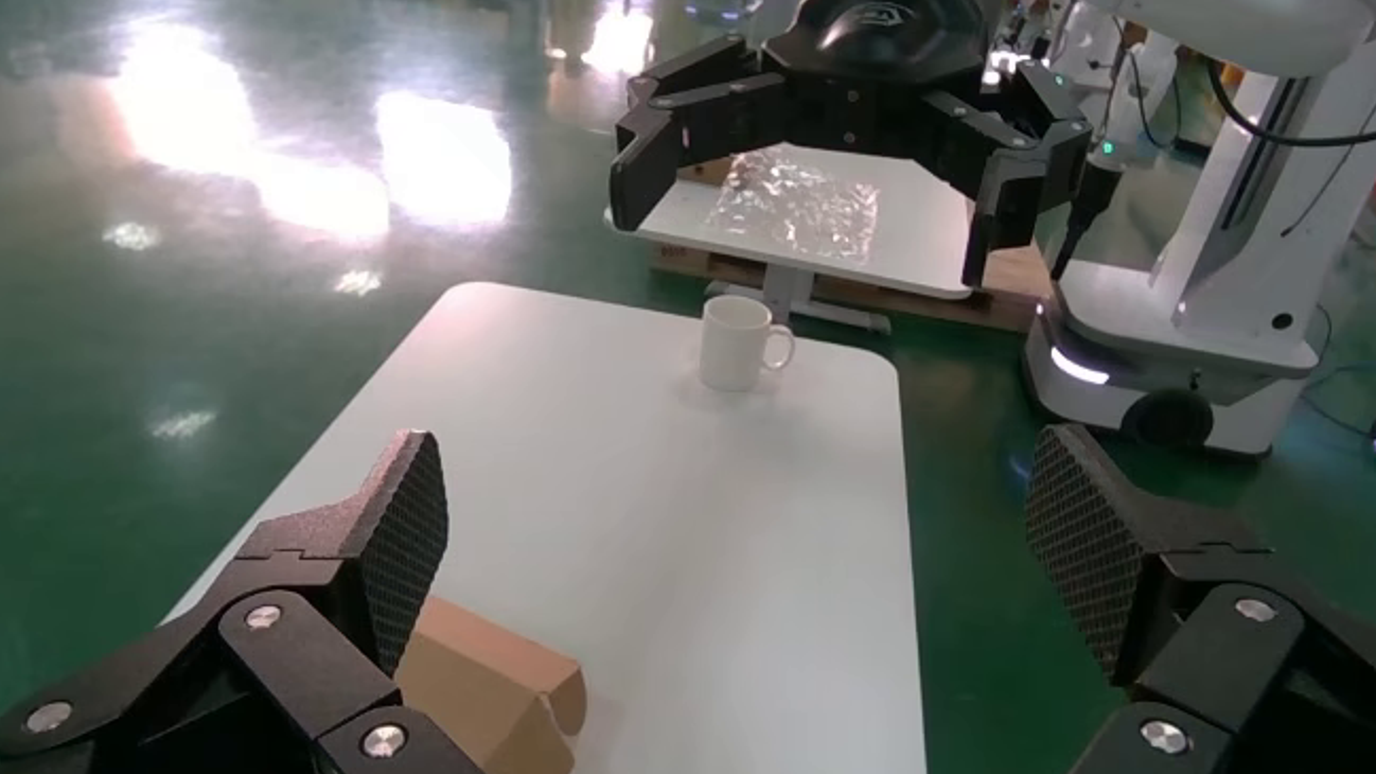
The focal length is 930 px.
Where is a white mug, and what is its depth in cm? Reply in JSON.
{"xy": [738, 329], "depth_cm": 100.0}
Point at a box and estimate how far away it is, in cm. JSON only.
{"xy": [495, 685], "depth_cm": 61.0}
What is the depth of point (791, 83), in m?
0.31
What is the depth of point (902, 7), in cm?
30.4
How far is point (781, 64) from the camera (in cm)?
30.7
